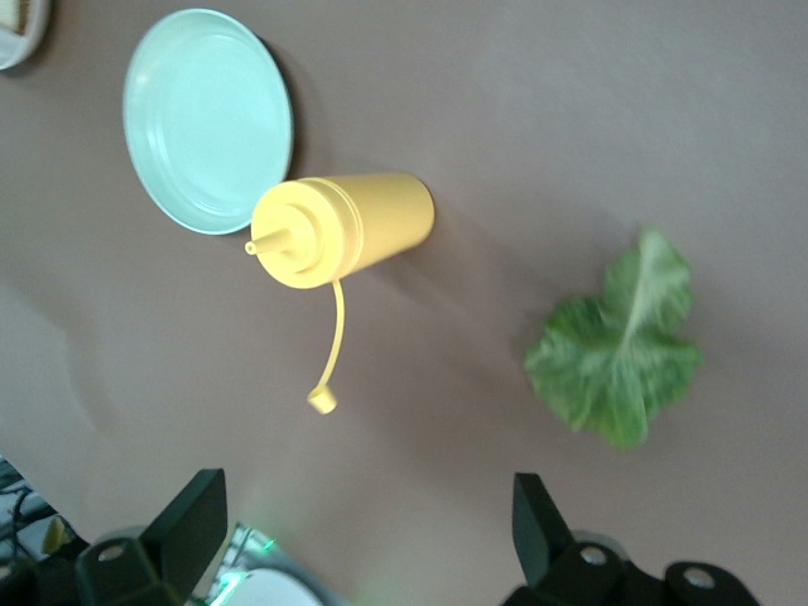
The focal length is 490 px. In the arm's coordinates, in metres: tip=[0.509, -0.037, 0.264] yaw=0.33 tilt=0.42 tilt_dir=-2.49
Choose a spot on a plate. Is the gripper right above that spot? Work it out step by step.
Plate: at (206, 97)
Going straight down, the gripper lands at: (518, 302)
Error right in the picture: about -0.301 m
Error up in the picture: about 0.181 m
Picture right, in the arm's axes = (cos(yaw), sin(yaw)) = (cos(0.33), sin(0.33)) = (0.946, 0.324)
Picture up, in the arm's axes = (-sin(yaw), cos(yaw)) = (-0.324, 0.946)
Move = error right * picture right + error up * picture up = -0.301 * (0.946, 0.324) + 0.181 * (-0.324, 0.946) = (-0.343, 0.074) m
Target = tip + move = (0.509, -0.037) + (-0.343, 0.074) = (0.166, 0.037) m
Distance to move = sqrt((-0.343)^2 + 0.074^2) = 0.351 m
Lined up (within 0.02 m)? 0.351 >= 0.02, so no
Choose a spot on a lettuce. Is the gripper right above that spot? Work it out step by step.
Lettuce: at (610, 362)
Going straight down, the gripper lands at: (518, 302)
Error right in the picture: about 0.074 m
Error up in the picture: about -0.037 m
Picture right, in the arm's axes = (cos(yaw), sin(yaw)) = (cos(0.33), sin(0.33)) = (0.946, 0.324)
Picture up, in the arm's axes = (-sin(yaw), cos(yaw)) = (-0.324, 0.946)
Move = error right * picture right + error up * picture up = 0.074 * (0.946, 0.324) + (-0.037) * (-0.324, 0.946) = (0.082, -0.011) m
Target = tip + move = (0.509, -0.037) + (0.082, -0.011) = (0.591, -0.048) m
Distance to move = sqrt(0.082^2 + (-0.011)^2) = 0.083 m
Lined up (within 0.02 m)? 0.083 >= 0.02, so no
